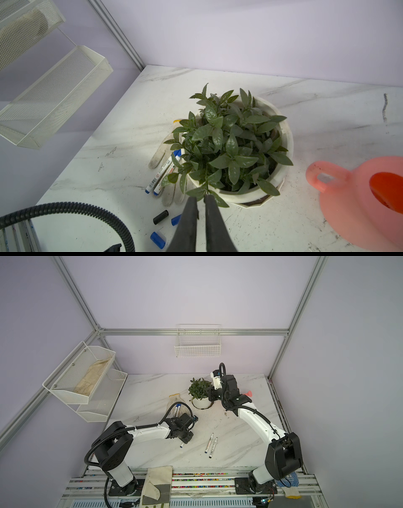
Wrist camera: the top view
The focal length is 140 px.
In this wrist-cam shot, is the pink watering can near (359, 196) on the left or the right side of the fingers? right
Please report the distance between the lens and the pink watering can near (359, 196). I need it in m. about 0.159 meters
